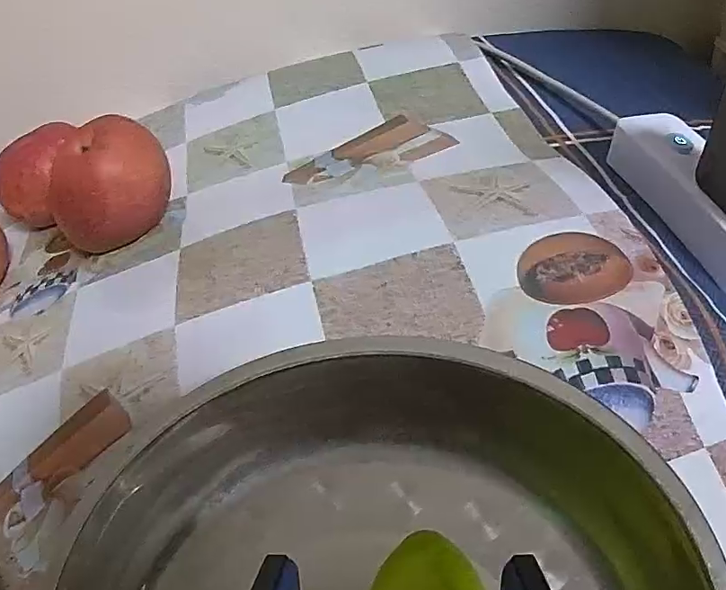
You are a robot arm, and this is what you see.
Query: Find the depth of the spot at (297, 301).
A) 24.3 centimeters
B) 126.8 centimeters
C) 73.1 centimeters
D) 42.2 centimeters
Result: A
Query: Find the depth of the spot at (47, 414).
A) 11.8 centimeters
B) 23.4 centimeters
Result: B
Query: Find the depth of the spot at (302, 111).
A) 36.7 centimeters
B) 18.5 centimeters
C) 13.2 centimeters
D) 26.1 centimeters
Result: A
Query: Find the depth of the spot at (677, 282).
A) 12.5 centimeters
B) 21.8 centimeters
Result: B
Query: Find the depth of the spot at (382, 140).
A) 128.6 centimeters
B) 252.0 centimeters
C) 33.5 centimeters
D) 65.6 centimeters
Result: C
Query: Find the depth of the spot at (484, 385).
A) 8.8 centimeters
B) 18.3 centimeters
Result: B
